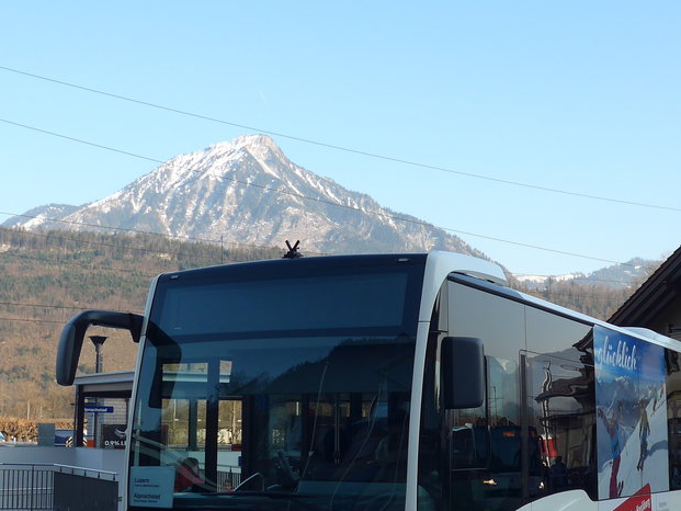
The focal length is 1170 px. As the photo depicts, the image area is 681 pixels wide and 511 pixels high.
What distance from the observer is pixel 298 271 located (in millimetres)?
7771

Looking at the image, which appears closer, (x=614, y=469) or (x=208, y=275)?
(x=208, y=275)

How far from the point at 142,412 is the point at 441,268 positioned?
2281 mm

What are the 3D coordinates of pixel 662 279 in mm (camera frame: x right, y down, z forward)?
(9781, 708, 34950)

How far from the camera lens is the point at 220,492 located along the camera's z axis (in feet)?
24.6

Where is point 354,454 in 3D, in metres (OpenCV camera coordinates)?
(0.09, 1.23, 7.16)

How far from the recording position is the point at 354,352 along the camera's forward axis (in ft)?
24.1

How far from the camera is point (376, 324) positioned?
7380 mm

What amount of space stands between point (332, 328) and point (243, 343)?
634 millimetres

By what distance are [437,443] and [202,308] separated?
6.20 ft

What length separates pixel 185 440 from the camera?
7.70 meters

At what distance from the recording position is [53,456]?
27.7 meters

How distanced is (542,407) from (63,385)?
3.56m

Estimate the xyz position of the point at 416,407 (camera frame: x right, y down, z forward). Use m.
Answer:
(0.46, 0.93, 7.12)

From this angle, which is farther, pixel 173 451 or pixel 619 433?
pixel 619 433

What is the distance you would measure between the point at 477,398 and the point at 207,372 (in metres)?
1.84

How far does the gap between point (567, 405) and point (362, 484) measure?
282 cm

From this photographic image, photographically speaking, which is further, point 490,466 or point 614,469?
point 614,469

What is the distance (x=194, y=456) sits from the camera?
7663mm

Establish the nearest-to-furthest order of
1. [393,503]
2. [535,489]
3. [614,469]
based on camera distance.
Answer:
[393,503]
[535,489]
[614,469]

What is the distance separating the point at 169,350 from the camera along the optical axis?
803 cm

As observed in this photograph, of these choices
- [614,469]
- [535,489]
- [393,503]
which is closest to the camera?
[393,503]

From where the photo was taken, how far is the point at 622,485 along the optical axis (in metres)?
10.4
